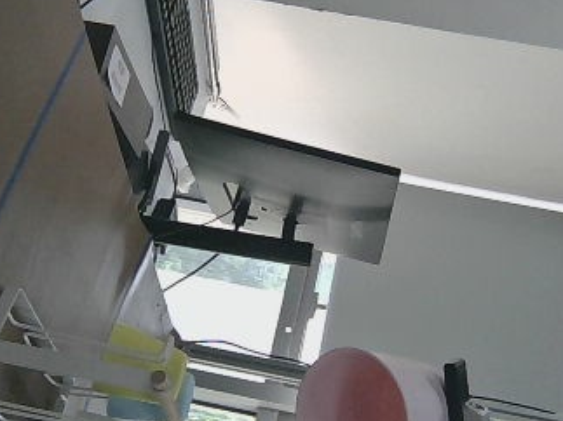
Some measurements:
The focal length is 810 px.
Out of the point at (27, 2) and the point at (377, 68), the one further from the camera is the point at (377, 68).
